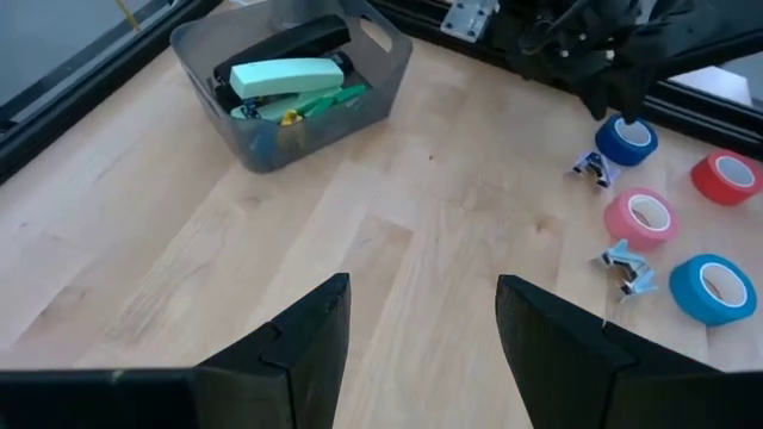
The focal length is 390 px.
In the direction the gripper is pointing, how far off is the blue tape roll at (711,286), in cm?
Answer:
20.9 cm forward.
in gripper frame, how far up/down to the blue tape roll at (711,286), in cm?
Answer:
You'd move 12.1 cm down.
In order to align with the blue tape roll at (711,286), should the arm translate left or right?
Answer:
Easy: right.
